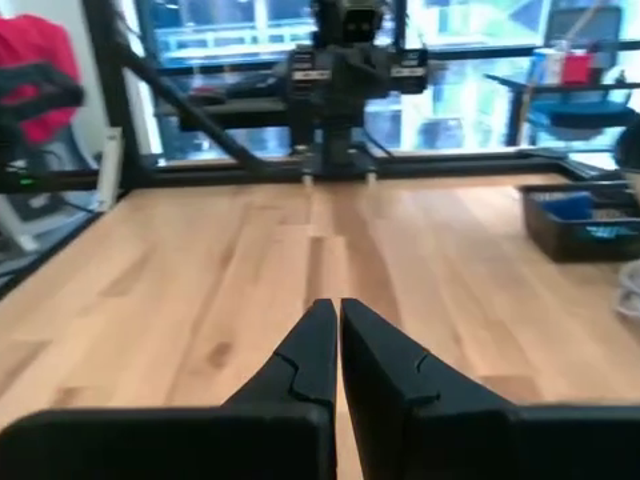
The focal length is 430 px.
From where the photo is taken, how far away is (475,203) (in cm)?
62.3

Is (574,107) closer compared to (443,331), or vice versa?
(443,331)

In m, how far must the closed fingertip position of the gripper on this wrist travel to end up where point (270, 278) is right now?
0.349

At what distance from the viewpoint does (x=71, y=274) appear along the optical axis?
47.4cm

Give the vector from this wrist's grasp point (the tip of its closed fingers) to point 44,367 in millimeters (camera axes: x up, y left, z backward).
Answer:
(-84, 228, -226)

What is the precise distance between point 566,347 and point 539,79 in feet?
8.095

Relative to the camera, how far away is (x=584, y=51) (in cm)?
226.3

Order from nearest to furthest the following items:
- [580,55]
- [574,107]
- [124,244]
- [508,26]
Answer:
[124,244], [580,55], [574,107], [508,26]

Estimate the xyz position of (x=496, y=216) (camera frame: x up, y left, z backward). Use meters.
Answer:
(0.031, -0.232, -0.576)

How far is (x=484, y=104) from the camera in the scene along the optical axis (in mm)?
3439

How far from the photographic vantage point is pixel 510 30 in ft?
10.809

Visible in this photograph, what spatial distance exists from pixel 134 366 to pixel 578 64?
265.9 cm

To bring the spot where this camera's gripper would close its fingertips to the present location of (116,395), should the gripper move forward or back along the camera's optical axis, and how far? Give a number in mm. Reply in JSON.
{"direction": "forward", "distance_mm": 198}

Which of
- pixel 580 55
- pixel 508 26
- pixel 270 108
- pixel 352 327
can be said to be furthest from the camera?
pixel 508 26

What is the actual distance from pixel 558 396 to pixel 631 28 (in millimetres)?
3947

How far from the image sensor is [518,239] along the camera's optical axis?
51.8 centimetres

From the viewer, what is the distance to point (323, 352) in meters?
0.074

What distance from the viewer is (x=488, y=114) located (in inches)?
136.05

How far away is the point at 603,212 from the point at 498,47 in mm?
3295

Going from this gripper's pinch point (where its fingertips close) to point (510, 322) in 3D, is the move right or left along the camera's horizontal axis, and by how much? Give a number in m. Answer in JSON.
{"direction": "right", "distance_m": 0.156}

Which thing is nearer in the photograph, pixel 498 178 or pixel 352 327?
pixel 352 327

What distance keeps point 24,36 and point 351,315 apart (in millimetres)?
1603

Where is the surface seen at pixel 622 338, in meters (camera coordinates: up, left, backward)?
(-0.078, -0.240, -0.350)

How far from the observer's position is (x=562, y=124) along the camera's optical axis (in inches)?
107.63

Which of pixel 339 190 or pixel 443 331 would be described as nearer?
pixel 443 331

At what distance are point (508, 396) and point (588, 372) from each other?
69mm

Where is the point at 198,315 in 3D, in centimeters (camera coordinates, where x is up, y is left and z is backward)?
(-7.0, 11.4, -39.6)
